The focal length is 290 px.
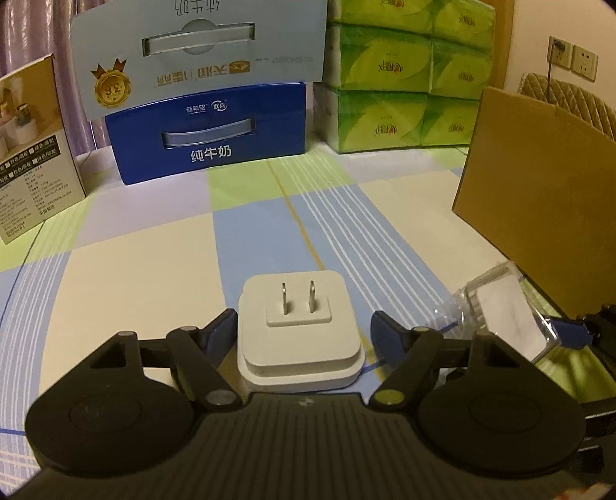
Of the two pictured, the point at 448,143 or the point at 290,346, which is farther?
the point at 448,143

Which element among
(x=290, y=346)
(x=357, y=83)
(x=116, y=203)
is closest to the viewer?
(x=290, y=346)

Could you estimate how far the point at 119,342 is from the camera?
0.077 m

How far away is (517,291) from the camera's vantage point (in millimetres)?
150

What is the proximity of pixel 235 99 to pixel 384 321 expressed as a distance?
0.251 meters

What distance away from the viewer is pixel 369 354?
0.152m

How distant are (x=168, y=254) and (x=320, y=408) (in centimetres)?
18.2

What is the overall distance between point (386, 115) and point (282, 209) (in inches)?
7.17

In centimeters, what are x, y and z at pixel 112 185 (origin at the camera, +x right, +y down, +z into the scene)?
(-22.9, -7.4, 26.3)

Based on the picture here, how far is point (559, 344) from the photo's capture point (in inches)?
5.27

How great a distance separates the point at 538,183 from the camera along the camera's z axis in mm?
167

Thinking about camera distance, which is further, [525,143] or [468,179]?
[468,179]

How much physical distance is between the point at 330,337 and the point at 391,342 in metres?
0.027

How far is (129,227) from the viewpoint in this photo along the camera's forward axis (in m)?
0.216

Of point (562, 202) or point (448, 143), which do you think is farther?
point (448, 143)

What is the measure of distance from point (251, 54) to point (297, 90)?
0.210 feet

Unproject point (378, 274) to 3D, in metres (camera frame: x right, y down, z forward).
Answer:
(0.041, 0.015, 0.198)

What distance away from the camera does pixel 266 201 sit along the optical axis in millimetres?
252

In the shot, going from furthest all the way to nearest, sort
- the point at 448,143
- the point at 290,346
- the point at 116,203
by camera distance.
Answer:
the point at 448,143 → the point at 116,203 → the point at 290,346

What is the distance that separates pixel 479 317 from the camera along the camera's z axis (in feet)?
0.432

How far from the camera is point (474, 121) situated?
36.4 cm

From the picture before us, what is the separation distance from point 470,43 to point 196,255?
1.355 feet

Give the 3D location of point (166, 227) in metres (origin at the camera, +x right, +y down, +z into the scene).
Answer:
(-0.126, -0.021, 0.220)
